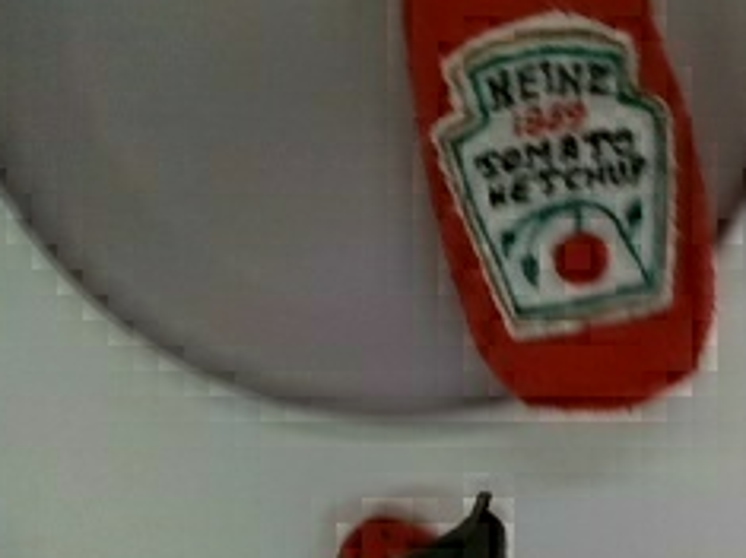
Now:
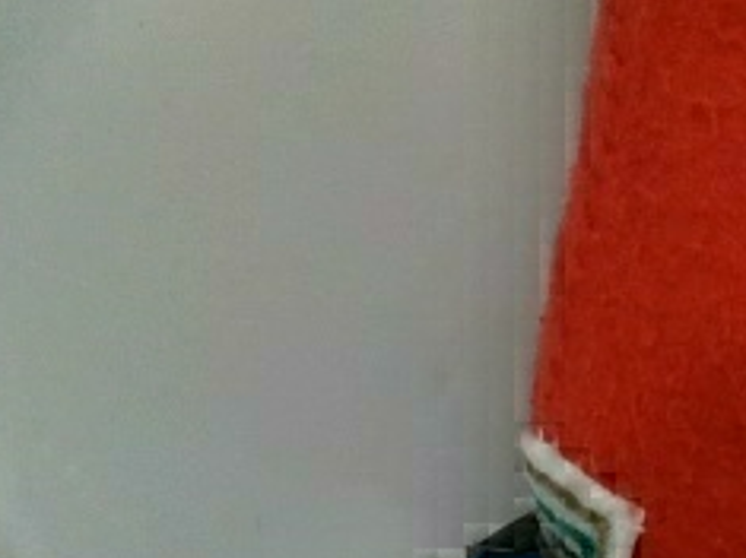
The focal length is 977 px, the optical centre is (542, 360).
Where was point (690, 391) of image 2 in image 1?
out of view
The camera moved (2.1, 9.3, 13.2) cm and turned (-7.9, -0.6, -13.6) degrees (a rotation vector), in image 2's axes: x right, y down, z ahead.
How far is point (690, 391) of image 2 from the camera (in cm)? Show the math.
Match in image 1: out of view, so can't triangulate
Depth by eye ~ 14.2 cm
